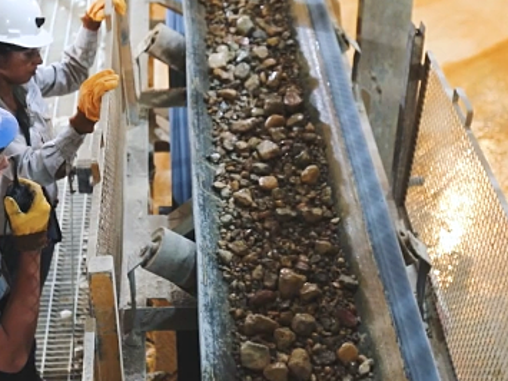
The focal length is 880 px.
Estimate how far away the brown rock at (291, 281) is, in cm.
284.4
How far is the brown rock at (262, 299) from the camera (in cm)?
283.4
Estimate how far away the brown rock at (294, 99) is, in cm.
363.8
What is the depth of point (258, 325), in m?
2.736
